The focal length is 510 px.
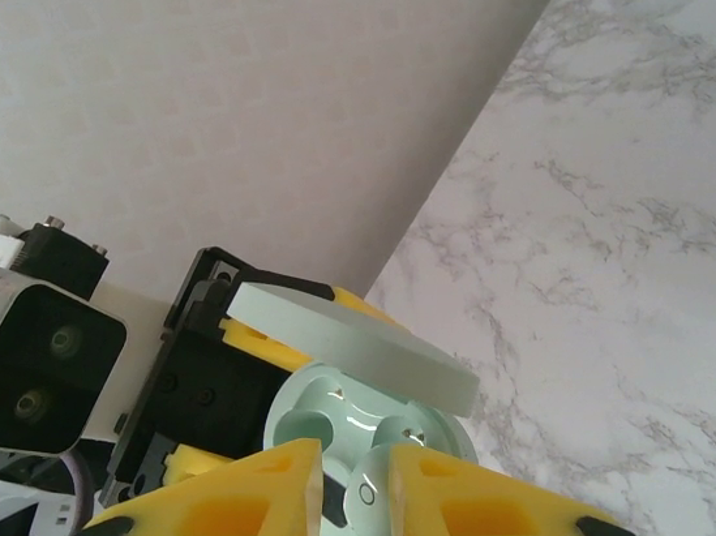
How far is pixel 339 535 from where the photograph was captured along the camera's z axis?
112mm

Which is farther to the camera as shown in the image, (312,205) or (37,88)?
(312,205)

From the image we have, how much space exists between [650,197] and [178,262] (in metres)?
0.537

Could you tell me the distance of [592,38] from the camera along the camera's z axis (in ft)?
1.890

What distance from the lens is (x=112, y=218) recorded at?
1.973ft

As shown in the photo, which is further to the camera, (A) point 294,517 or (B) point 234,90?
(B) point 234,90

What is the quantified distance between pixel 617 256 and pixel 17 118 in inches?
23.86

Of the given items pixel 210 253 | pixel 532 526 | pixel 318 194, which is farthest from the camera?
pixel 318 194

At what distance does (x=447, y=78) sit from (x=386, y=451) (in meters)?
0.695

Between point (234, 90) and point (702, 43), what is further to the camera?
point (234, 90)

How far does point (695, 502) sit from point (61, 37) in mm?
680

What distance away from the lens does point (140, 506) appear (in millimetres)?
66

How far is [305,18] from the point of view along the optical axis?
23.90 inches

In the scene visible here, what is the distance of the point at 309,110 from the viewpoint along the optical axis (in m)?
0.654

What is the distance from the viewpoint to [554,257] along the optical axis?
504mm

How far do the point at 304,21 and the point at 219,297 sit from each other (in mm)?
536

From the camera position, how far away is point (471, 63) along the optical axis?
72.7 cm

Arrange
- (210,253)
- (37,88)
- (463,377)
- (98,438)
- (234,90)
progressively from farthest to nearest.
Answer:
1. (234,90)
2. (37,88)
3. (210,253)
4. (98,438)
5. (463,377)

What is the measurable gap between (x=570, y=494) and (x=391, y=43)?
557 millimetres

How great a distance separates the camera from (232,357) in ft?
0.592

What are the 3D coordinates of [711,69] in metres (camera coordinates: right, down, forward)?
(0.315, -0.177, 0.449)

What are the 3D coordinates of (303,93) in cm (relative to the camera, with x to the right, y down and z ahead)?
(-6.9, -22.1, 64.2)

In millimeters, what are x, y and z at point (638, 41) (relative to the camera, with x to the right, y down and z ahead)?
(292, -236, 524)
